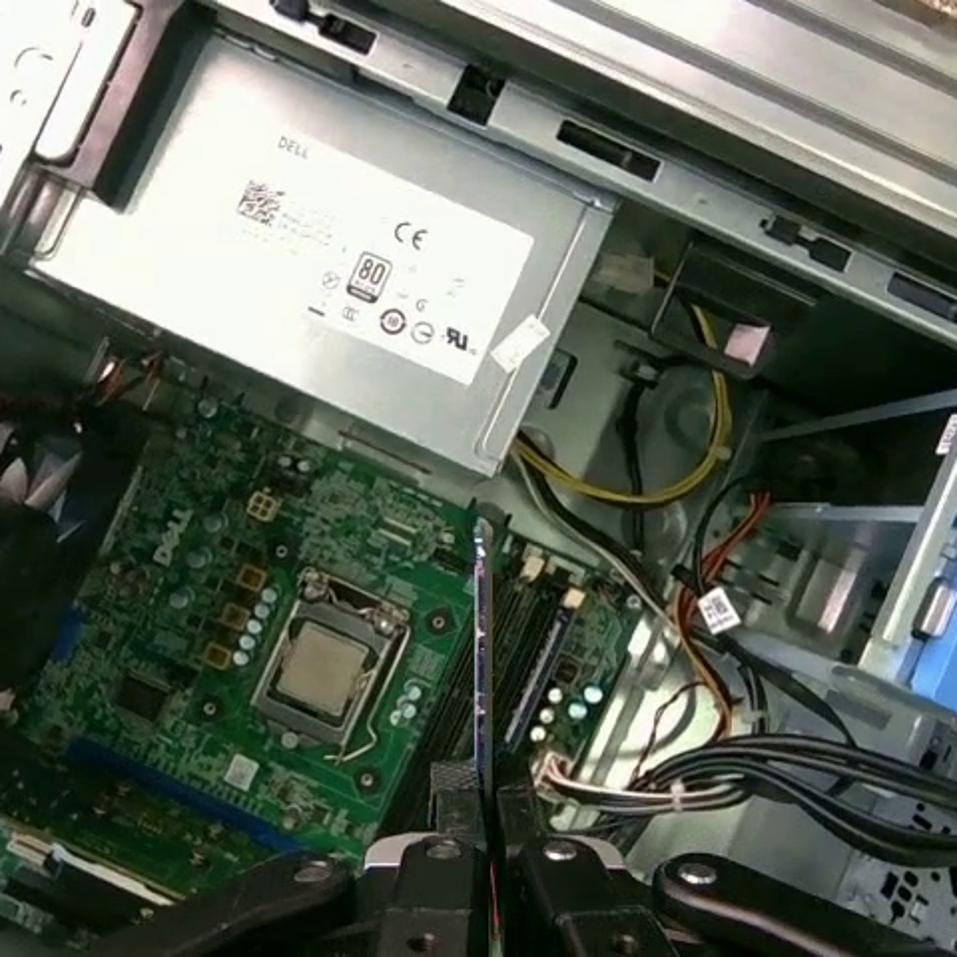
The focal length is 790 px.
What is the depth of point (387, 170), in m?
0.20
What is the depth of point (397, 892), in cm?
9.8
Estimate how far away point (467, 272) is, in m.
0.20
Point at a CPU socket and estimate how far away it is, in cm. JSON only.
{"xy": [345, 637], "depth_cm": 33.8}
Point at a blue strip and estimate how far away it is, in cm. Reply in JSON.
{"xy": [84, 752], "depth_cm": 33.3}
